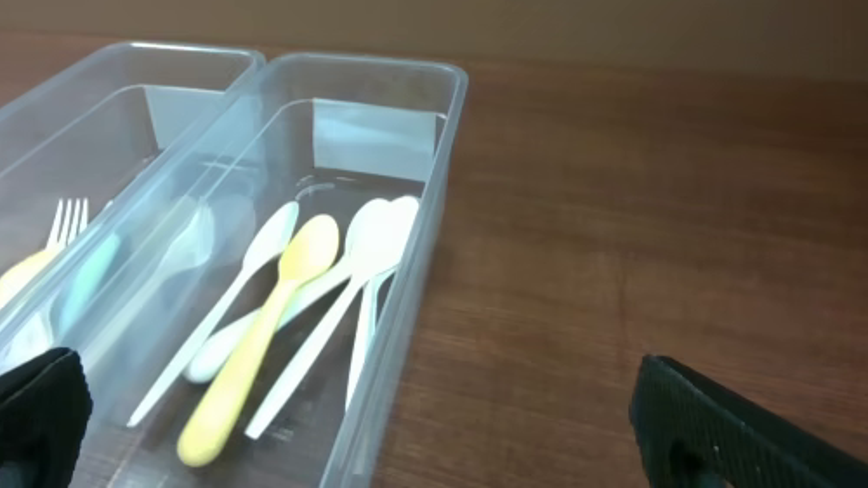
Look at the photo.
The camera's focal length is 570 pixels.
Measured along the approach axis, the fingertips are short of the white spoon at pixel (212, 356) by 153 mm.
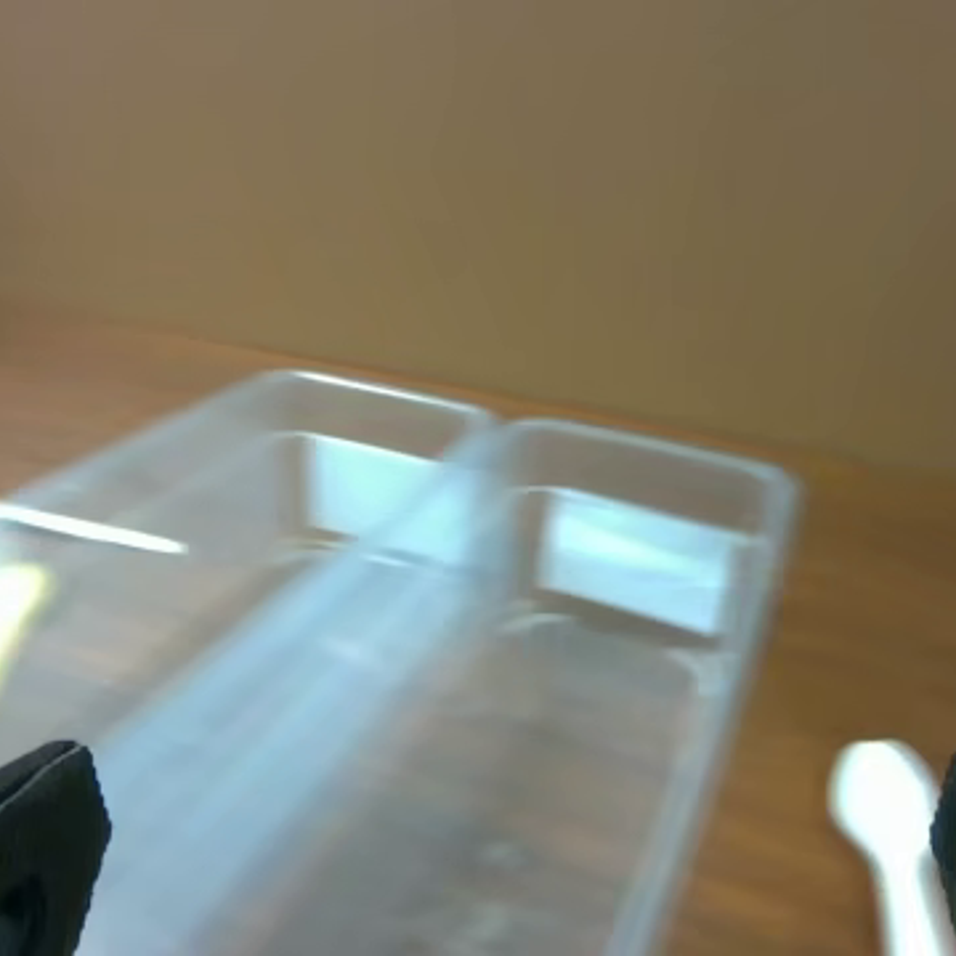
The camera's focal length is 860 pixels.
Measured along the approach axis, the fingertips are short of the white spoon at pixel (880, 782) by 186 mm.
